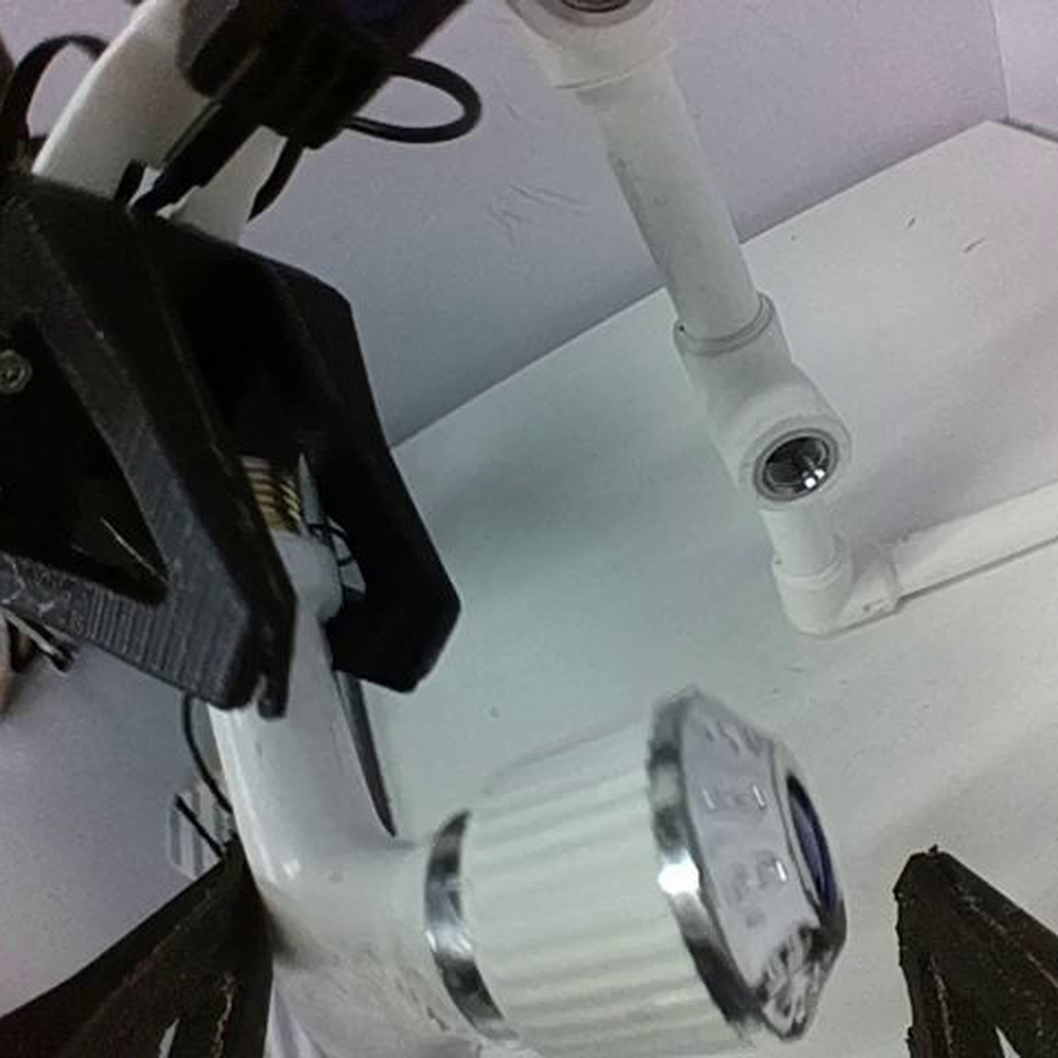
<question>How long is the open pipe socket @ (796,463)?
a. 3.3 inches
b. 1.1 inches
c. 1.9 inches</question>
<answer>b</answer>
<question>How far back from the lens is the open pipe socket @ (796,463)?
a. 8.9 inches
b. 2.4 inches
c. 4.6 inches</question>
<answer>a</answer>
